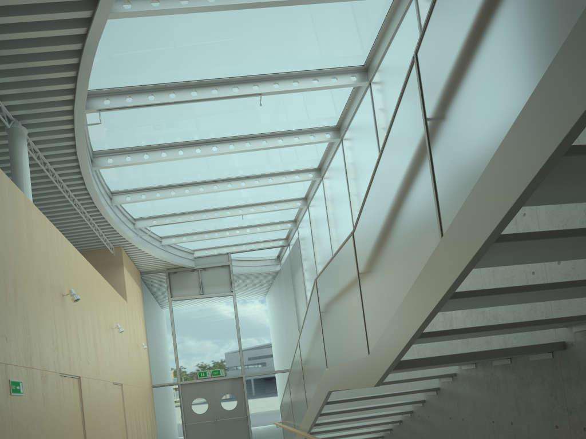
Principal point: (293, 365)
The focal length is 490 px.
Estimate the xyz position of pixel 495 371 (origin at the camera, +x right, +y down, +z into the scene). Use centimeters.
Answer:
(202, 7, 486)

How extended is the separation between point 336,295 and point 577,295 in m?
2.03

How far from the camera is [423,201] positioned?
2605 millimetres

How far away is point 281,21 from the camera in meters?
6.01

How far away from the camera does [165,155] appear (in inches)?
348

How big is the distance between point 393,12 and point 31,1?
4.25m

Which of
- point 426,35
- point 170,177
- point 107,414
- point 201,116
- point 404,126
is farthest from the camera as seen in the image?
point 170,177

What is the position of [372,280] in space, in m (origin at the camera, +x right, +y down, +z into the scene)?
(0.58, -0.61, 3.54)

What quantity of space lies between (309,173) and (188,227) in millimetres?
3949

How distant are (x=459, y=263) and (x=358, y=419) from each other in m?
4.84

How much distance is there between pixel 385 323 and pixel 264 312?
12.3 m

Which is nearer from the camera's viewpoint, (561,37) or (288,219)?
(561,37)

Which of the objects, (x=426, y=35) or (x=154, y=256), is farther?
(x=154, y=256)

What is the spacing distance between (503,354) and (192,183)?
27.4 ft

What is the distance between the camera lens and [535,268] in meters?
4.09

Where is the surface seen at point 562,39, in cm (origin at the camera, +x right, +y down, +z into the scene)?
(85, -103, 153)

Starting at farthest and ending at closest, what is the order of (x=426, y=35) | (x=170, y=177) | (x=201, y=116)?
(x=170, y=177), (x=201, y=116), (x=426, y=35)

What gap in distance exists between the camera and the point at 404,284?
2979 millimetres

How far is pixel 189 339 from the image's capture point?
1508 centimetres

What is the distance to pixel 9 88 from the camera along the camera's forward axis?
557cm

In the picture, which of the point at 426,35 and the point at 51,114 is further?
the point at 51,114

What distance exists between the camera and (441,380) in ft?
19.8

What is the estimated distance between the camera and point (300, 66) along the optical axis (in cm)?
698
